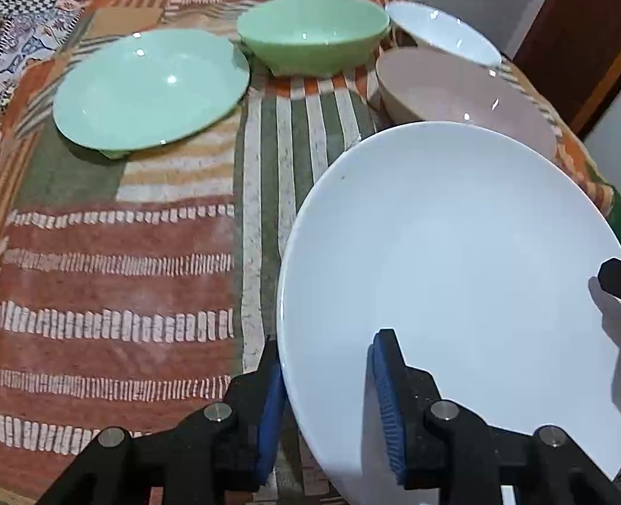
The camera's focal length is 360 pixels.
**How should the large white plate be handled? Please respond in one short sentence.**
It should be gripped gently but securely by its rim and kept steady.

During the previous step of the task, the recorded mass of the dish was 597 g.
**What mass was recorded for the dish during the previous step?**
597 g

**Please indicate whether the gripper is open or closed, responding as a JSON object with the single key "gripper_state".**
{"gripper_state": "open"}

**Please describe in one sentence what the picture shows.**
A black gripper with blue pads is positioned at the edge of a large white plate, with several green, white and pinkish-beige dishes resting on a striped, multicoloured cloth behind it.

**distance the green bowl @ (313, 32) and the white bowl @ (442, 32)
Tell me briefly.**
Roughly 6.7 inches in a straight line.

